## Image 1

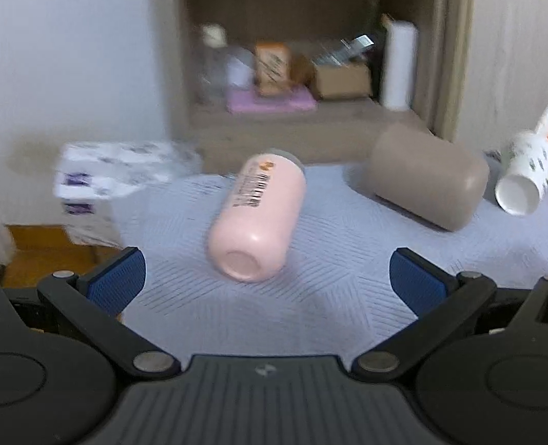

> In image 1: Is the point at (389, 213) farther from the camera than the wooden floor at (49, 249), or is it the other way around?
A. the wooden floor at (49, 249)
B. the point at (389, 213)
A
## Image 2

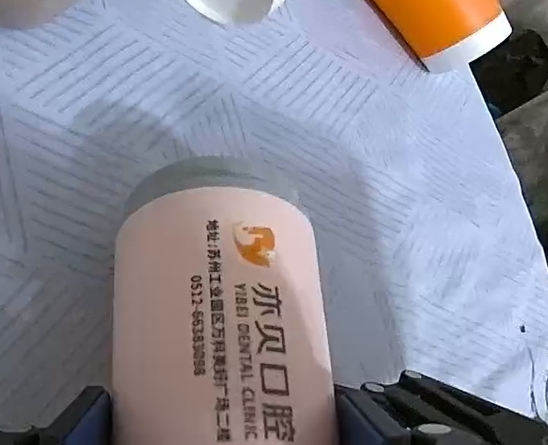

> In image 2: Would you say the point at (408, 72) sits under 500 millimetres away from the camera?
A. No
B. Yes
B
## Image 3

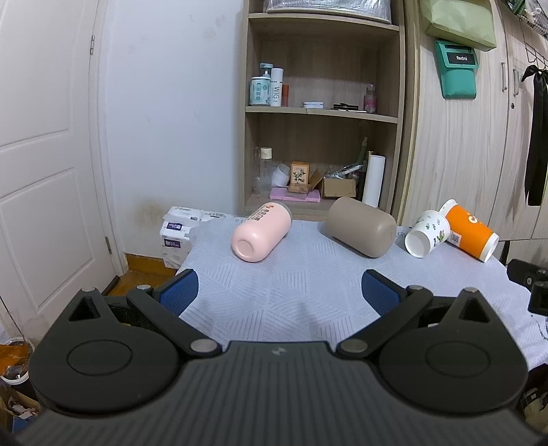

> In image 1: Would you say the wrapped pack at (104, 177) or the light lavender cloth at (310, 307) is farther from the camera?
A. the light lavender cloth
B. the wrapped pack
B
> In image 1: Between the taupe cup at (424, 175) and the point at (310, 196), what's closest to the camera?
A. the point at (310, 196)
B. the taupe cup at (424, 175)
B
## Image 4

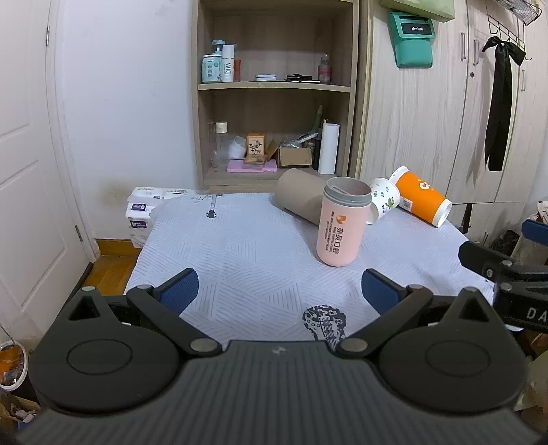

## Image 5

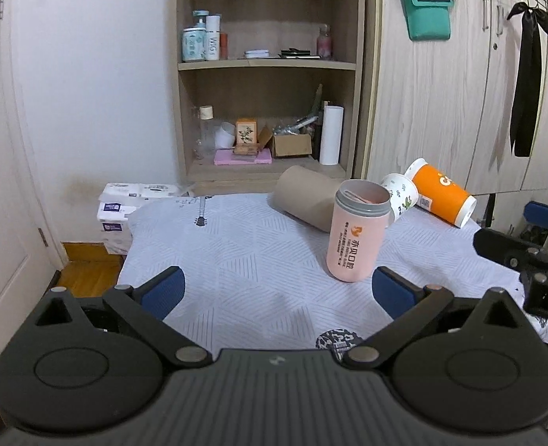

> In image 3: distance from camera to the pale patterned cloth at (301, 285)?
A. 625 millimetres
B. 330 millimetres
B
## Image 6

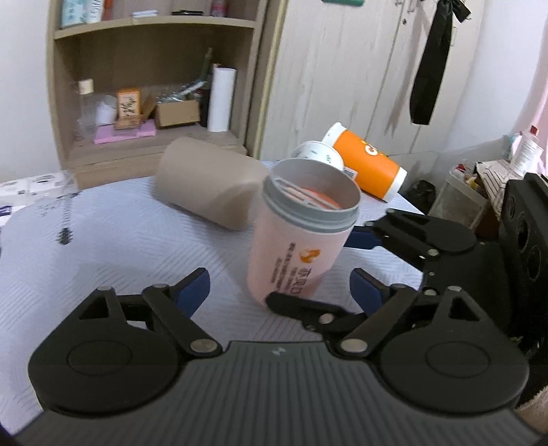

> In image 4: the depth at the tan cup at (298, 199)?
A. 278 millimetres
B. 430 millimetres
B
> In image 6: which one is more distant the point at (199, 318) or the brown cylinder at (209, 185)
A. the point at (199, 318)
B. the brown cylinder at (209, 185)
B
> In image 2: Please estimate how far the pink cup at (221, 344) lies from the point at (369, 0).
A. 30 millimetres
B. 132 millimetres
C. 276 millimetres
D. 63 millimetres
C
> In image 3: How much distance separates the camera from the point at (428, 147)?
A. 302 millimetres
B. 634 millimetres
B
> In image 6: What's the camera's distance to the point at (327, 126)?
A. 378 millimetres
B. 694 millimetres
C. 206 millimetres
B
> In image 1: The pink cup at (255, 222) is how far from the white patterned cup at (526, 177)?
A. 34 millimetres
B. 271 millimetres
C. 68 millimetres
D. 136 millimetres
B
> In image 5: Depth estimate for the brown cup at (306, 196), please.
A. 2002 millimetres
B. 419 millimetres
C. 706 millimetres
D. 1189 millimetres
B
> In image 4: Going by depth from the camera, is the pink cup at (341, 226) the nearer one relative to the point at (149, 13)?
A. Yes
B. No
A
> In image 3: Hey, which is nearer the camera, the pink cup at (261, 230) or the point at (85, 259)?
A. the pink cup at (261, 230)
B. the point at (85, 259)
A
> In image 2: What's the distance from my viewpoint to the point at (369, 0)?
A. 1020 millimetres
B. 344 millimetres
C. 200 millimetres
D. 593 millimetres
B
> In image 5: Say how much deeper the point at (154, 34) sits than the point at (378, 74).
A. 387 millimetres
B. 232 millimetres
B
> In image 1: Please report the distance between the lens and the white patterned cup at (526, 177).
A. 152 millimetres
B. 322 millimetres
B
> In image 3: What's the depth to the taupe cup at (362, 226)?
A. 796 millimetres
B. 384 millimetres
B
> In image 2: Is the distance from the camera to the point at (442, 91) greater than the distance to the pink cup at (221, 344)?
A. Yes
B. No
A
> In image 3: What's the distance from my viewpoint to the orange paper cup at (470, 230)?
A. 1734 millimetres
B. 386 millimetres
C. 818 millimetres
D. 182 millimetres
B
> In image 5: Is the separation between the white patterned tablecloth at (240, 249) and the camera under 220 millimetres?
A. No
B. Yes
A
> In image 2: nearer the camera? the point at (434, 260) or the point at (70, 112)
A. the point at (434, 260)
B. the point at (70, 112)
B
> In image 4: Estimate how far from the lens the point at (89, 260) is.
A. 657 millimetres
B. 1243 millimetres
B
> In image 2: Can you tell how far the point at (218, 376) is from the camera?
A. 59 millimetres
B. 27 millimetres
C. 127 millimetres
C
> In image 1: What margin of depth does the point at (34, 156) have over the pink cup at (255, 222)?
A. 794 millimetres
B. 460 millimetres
A
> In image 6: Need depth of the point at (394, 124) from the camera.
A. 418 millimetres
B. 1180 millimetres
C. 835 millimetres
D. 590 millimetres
C
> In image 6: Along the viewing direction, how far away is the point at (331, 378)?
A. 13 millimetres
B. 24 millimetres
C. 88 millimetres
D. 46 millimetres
D
